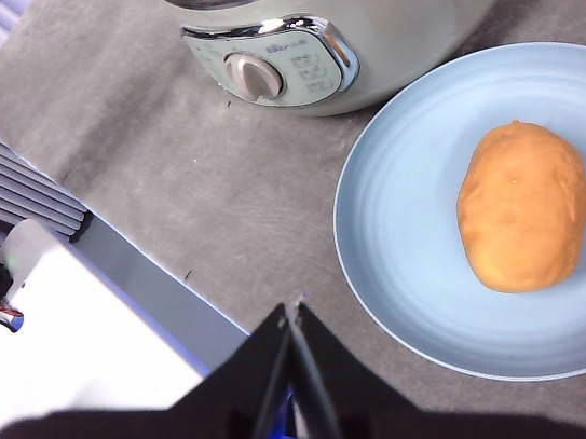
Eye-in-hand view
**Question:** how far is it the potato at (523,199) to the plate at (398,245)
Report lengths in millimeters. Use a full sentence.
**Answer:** The potato at (523,199) and the plate at (398,245) sit about 93 mm from each other.

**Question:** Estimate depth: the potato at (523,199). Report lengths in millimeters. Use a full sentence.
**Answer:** The distance between the lens and the potato at (523,199) is 232 mm.

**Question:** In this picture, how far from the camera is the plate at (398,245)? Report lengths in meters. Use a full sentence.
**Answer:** In camera coordinates, the plate at (398,245) has a depth of 0.311 m.

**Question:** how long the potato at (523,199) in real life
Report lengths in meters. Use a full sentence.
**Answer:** The longest measurement of the potato at (523,199) is around 0.088 m.

